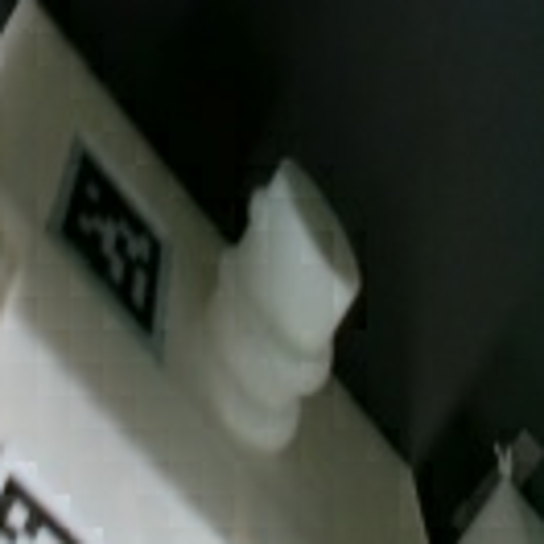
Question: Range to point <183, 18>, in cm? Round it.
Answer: 14 centimetres

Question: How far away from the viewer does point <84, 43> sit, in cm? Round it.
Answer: 14 centimetres

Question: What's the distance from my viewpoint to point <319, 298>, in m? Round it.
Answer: 0.12 metres

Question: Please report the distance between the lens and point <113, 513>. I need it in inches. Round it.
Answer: 4 inches

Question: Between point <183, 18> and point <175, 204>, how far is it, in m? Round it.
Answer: 0.02 metres

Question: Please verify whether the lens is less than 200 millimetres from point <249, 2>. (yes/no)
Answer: Yes

